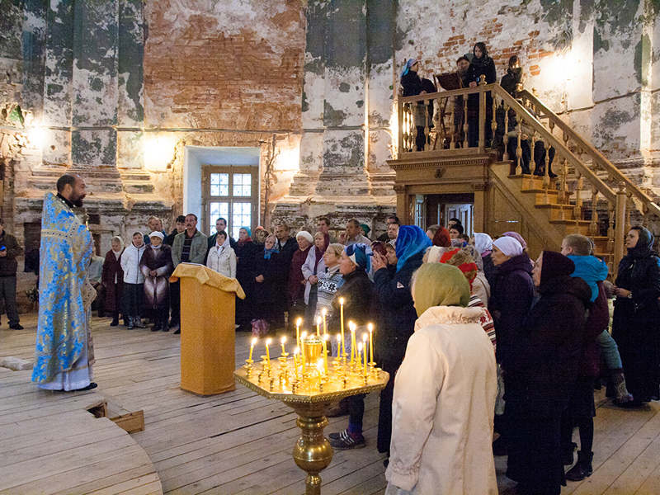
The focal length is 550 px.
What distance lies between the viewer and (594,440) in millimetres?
4283

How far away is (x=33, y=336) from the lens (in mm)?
7669

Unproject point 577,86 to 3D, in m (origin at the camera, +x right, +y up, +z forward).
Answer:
(3.89, 2.54, 8.69)

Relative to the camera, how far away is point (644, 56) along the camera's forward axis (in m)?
7.70

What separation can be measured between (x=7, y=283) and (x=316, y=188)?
5.21 metres

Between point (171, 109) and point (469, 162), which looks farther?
point (171, 109)

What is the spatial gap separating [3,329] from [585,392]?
797 cm

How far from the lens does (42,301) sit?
4534mm

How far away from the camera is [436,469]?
2.22m

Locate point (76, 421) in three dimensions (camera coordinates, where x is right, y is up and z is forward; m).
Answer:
(-1.76, -1.21, 3.84)

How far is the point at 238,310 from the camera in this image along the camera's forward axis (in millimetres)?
8113

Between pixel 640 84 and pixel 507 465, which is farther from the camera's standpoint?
pixel 640 84

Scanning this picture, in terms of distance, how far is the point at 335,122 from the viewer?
1024cm

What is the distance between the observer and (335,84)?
10.3m

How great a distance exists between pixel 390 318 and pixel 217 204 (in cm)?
812

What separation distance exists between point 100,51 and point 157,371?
698 cm

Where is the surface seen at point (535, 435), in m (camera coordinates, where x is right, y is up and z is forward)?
(1.21, -1.10, 3.24)

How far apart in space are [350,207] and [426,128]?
229cm

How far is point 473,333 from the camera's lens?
2319mm

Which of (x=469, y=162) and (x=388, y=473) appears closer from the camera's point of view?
(x=388, y=473)

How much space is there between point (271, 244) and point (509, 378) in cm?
490

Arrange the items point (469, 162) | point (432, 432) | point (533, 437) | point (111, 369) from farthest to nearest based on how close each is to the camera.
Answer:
point (469, 162) > point (111, 369) > point (533, 437) > point (432, 432)

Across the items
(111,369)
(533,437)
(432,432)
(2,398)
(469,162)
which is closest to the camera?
(432,432)
